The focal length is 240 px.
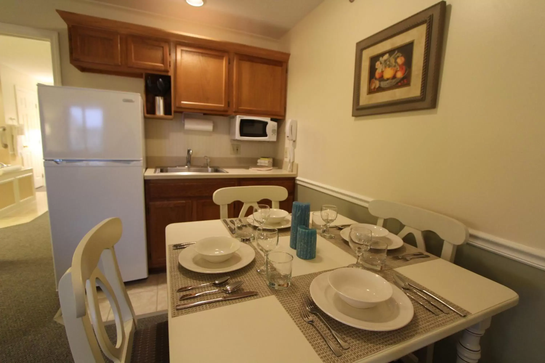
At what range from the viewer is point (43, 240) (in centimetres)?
280

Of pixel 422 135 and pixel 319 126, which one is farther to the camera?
pixel 319 126

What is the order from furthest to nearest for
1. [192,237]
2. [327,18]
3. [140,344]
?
[327,18] → [192,237] → [140,344]

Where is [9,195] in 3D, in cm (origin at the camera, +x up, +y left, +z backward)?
(-21, 402, -368)

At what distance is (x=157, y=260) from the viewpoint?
7.04 ft

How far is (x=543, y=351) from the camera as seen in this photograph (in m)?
0.86

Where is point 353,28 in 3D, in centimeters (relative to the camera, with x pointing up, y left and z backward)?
(109, -58, -171)

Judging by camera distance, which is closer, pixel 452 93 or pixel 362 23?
pixel 452 93

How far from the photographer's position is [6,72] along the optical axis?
14.7 feet

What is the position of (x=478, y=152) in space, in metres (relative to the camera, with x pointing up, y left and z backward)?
(0.13, -0.90, -1.05)

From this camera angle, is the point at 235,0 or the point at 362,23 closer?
the point at 362,23

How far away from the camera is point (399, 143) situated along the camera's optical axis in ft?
4.60

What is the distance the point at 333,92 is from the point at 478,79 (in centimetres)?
101

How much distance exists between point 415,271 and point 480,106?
775 millimetres

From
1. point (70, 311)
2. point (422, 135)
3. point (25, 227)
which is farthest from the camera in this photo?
point (25, 227)

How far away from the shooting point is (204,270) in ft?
2.58

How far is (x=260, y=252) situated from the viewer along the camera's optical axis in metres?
0.96

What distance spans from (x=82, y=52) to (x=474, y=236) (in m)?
2.97

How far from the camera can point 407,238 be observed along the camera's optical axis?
1363mm

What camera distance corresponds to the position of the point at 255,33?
2.69 m

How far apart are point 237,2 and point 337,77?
1134 mm

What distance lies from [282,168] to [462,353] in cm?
225

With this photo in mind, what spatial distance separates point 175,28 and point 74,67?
39.6 inches
